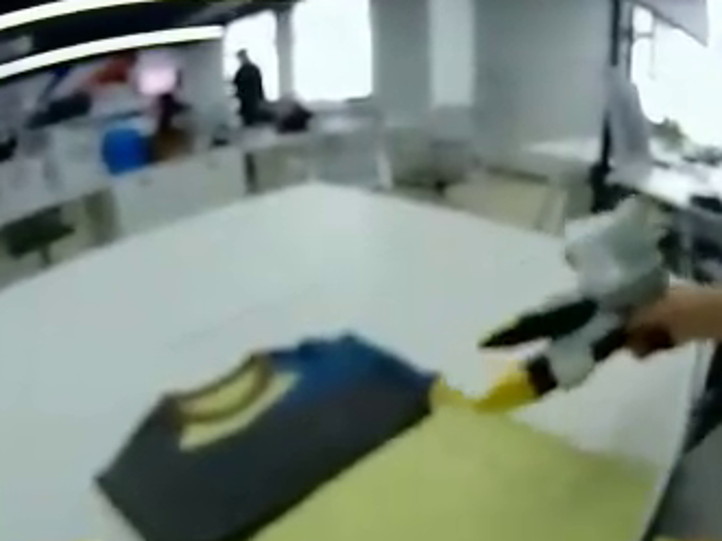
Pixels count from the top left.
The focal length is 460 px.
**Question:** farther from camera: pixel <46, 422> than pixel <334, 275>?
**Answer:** No.

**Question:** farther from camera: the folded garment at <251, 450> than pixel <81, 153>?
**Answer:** No.

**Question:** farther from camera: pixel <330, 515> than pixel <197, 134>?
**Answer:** No.

